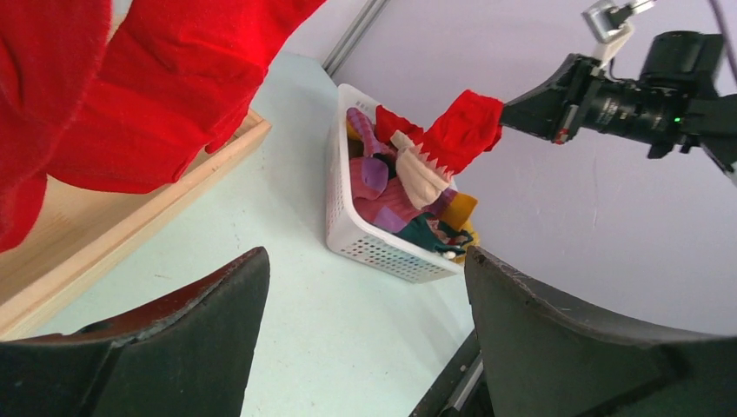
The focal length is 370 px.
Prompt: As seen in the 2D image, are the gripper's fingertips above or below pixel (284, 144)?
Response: below

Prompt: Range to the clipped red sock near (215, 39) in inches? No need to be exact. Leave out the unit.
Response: 6

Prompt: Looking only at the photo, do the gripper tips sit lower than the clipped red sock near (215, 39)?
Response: yes

